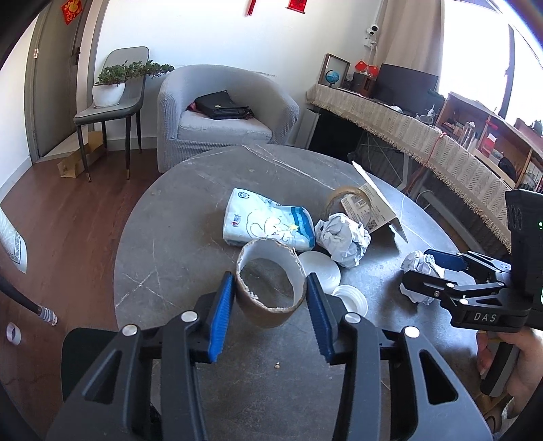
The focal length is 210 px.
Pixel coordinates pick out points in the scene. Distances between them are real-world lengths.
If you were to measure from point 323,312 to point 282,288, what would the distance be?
63 millimetres

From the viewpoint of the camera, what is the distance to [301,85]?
1.387m

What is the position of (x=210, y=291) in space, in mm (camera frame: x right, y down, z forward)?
(-39, 44, 130)

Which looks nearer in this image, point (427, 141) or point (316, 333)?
point (316, 333)

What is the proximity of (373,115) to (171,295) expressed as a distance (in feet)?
4.052

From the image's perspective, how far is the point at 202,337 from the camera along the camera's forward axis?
0.223 ft

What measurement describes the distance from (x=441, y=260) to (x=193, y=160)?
1.100ft

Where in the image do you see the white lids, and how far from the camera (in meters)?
[349,298], 0.149 meters

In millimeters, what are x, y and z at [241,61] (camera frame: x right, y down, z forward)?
(-198, -1167, 1145)

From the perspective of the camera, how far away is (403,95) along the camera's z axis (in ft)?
3.455

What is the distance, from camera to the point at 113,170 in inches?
41.67

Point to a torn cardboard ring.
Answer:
(271,286)

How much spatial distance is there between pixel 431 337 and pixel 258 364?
16.1cm

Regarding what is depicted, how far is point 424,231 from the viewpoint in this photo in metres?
0.275

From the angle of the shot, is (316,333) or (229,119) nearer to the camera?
(316,333)

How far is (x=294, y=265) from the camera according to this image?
0.435ft

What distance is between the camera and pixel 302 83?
1.378m

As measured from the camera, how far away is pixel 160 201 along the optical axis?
183mm

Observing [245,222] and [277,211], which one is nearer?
[245,222]
